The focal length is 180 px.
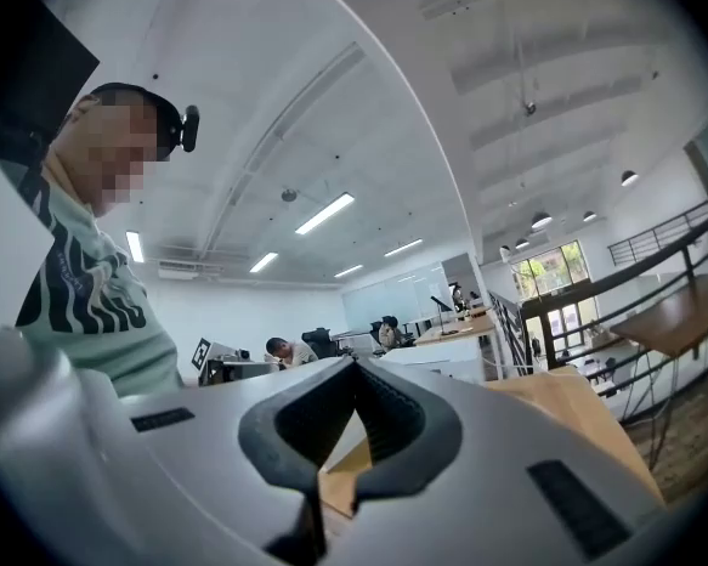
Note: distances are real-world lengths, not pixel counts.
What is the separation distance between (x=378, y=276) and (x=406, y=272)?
37.89 inches

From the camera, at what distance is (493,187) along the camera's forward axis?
3.574 metres

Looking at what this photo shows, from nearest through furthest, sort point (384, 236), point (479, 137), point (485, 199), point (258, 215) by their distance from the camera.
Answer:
point (479, 137), point (258, 215), point (485, 199), point (384, 236)

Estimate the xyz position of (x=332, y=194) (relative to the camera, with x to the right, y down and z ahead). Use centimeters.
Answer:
(-43.3, -171.1, 334.1)

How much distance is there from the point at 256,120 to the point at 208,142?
2.232 feet

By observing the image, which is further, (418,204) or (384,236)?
(384,236)

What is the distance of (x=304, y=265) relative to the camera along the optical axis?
6.216m

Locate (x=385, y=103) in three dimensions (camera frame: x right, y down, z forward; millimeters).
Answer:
(385, -2247, 1707)

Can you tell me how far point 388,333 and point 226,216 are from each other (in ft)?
11.717

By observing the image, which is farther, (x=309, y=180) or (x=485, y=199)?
(x=485, y=199)

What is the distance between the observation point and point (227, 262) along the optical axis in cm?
426.6

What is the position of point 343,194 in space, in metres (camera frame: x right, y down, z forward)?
(-0.148, -1.156, 2.262)

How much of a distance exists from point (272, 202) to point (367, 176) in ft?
5.972

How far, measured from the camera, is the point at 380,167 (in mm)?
2847

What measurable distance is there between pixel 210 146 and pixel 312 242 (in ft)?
11.600

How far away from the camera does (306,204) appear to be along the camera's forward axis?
3429 mm

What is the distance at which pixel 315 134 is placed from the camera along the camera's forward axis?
6.601ft

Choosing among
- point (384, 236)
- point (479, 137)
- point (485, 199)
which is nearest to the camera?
point (479, 137)

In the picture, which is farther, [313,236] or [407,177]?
[313,236]

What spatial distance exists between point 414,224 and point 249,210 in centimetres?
443.1

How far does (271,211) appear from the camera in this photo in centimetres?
334.9

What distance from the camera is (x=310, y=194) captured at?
10.493 feet

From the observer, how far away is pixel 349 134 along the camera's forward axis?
2.116 m
